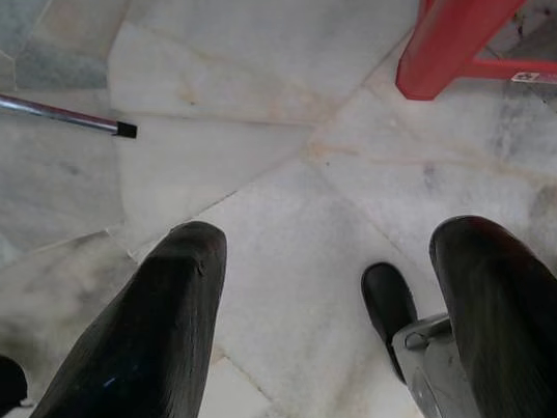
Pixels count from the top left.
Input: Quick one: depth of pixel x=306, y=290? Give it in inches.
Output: approx. 26.1in
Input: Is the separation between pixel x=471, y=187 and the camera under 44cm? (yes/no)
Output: no
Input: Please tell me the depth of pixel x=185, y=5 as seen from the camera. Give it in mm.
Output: approx. 708mm
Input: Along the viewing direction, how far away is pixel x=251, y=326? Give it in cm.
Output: approx. 67.4cm
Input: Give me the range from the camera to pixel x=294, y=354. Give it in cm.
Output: approx. 66.2cm
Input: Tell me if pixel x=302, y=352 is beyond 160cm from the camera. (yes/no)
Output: no
